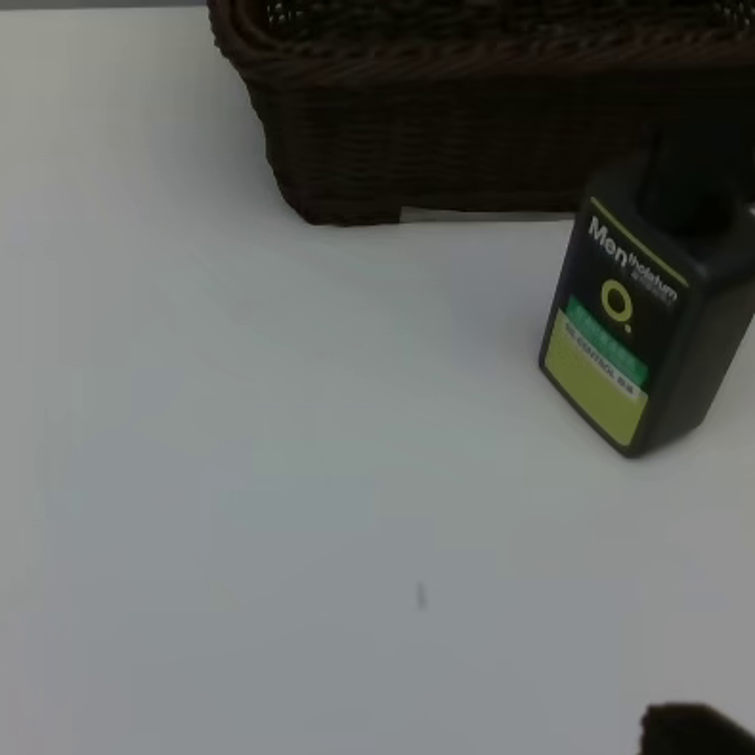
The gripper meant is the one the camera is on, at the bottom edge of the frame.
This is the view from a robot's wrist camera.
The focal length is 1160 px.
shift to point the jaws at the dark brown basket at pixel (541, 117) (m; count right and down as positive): (+0.11, -0.02)
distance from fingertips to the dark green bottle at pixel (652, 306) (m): 0.30
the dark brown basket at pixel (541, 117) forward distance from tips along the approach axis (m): 0.38
